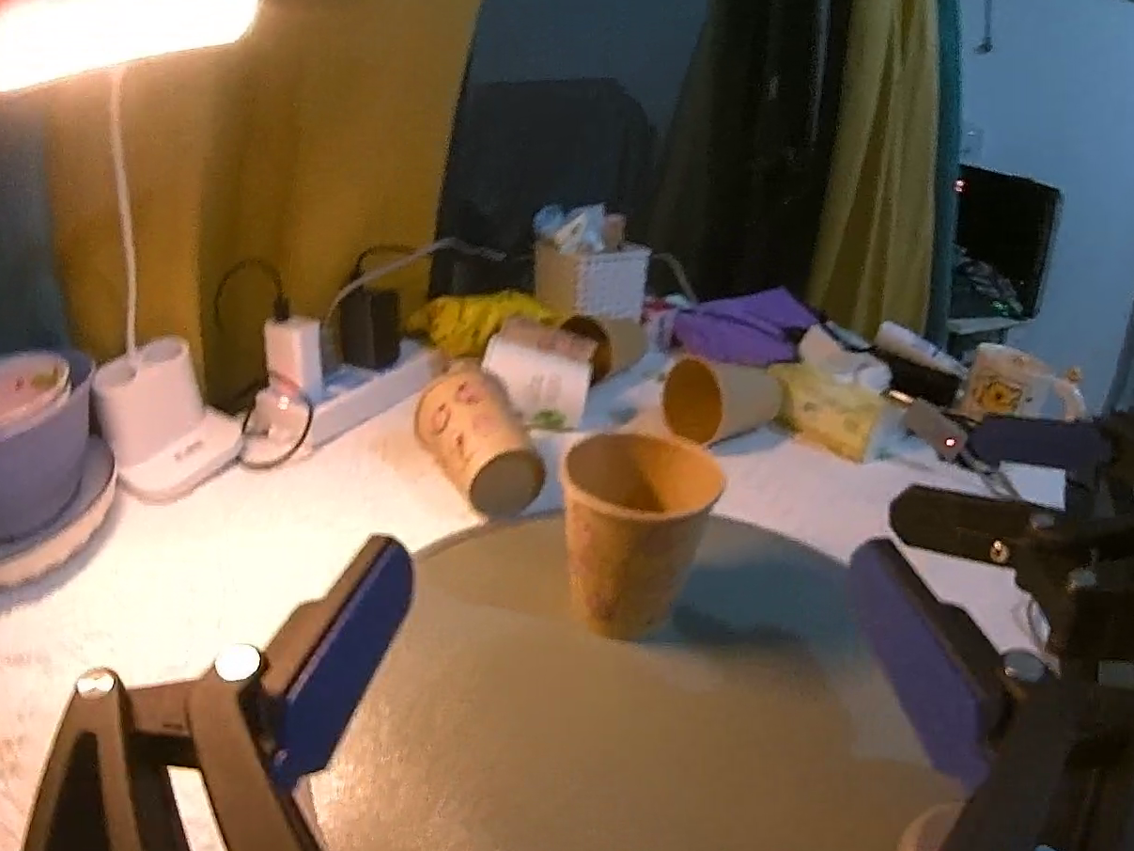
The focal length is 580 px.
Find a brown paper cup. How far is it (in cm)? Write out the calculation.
Position in the image: (637, 495)
Endpoints: (643, 434), (643, 634)
Size in the image = 634 - 434 = 200 px
True size ≈ 9.8 cm
Depth = focal length * true size / size in the image = 580 * 9.8 / 200 = 28.4 cm
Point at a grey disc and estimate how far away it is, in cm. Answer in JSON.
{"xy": [700, 796], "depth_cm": 18.3}
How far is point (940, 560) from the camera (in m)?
0.341
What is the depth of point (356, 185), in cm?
42.4
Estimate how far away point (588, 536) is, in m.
0.234
